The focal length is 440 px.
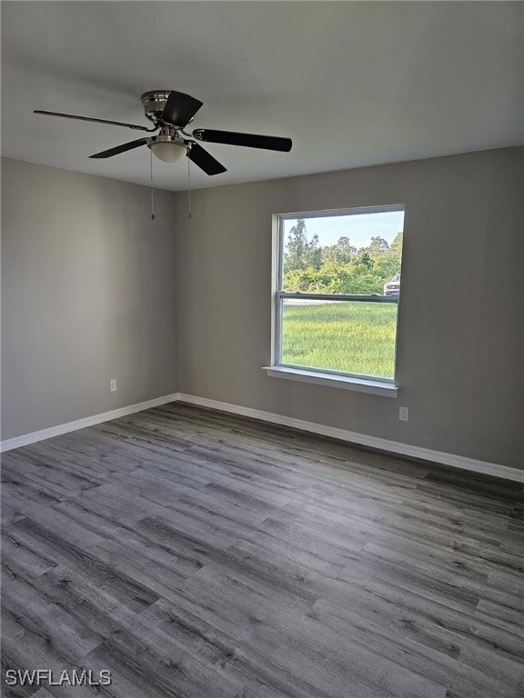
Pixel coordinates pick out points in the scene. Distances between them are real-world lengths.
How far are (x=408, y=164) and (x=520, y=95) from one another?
1335 millimetres

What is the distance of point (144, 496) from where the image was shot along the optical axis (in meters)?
3.04

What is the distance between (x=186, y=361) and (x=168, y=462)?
1810 millimetres

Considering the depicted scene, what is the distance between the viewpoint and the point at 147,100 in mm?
2232

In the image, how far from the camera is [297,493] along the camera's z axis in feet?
10.2

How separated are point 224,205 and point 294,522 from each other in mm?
3236

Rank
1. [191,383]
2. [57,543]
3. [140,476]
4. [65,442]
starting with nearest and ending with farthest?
[57,543]
[140,476]
[65,442]
[191,383]

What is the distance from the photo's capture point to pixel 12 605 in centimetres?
200

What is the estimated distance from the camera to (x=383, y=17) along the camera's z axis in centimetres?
155

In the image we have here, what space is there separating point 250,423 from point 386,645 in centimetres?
282

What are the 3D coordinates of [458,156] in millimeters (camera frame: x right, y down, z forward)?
(1457, -1430, 3270)

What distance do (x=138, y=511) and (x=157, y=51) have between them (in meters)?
2.53

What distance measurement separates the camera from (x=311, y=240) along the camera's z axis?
423 cm

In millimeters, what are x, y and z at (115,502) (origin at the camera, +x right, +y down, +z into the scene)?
(-981, 1030, 2955)

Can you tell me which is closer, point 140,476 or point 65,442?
point 140,476

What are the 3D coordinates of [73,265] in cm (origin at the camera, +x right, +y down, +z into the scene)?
(-176, -78, 411)

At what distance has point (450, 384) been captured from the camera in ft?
11.5

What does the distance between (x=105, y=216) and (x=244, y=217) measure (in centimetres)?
137

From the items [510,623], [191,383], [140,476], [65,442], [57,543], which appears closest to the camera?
[510,623]

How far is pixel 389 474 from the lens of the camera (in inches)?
133

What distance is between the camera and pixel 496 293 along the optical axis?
3.23 meters

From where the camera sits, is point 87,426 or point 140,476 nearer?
point 140,476

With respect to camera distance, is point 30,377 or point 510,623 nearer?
point 510,623
